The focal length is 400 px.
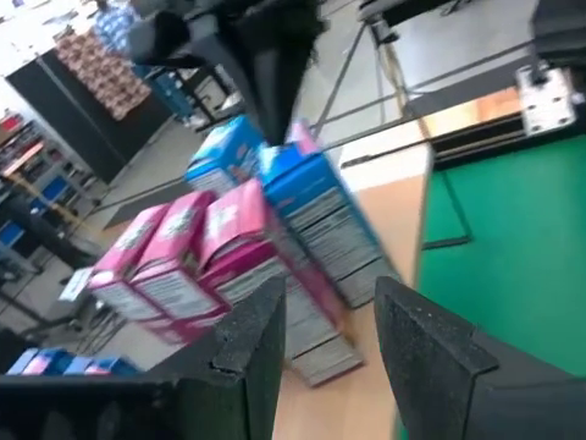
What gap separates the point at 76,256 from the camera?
10.212ft

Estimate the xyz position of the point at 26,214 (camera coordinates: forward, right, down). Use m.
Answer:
(2.815, -1.908, -0.039)

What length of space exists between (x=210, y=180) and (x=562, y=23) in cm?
40.1

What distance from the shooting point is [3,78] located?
4331 mm

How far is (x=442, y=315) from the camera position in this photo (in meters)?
0.079

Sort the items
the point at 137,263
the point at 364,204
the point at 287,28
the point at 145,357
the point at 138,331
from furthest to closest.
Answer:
the point at 138,331 > the point at 145,357 > the point at 364,204 > the point at 137,263 > the point at 287,28

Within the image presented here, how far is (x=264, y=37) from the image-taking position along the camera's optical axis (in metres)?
0.229

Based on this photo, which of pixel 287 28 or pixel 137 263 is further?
pixel 137 263

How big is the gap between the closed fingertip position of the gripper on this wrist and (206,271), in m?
0.112

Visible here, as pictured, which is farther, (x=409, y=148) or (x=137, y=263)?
(x=409, y=148)

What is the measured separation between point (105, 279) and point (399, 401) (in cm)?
22.8

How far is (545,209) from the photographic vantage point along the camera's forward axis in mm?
436

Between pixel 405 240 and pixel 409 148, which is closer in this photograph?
pixel 405 240

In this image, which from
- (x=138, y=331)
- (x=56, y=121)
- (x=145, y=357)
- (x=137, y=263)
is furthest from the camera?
(x=56, y=121)

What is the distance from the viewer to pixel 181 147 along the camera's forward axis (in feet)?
15.211

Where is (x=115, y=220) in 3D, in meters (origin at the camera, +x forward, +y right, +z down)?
(4.064, -1.827, 0.008)

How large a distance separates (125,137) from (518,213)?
5.488m

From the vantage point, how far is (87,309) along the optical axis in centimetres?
288.9

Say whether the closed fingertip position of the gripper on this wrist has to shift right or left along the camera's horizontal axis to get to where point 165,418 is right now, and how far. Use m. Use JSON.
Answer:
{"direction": "left", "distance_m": 0.022}

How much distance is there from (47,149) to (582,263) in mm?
5398

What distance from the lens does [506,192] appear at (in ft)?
1.588

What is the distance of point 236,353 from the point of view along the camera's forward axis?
64mm

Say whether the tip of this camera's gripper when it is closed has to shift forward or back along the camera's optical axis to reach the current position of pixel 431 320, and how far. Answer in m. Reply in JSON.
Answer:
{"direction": "back", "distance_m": 0.033}

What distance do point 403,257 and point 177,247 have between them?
0.167 m

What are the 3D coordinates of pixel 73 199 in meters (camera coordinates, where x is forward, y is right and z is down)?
(4.653, -2.584, -0.236)

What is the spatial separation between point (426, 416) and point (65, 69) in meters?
5.752

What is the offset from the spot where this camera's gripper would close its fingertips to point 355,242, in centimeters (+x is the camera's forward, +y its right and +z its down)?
(14.0, 2.9, -0.6)
